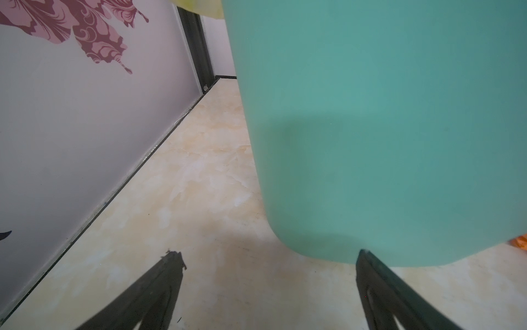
<question>Align with the bin at x=371, y=114: left or right?</question>
<answer>Going by the photo, right.</answer>
<question>wrist camera: gripper needs up or down to point at the bin at x=371, y=114?</question>
<answer>Looks like up.</answer>
<question>What's the approach distance from the fingertips to the bin at x=371, y=114? Report lengths in centimetres. No need to be exact.</question>
<answer>Close to 1 cm.</answer>
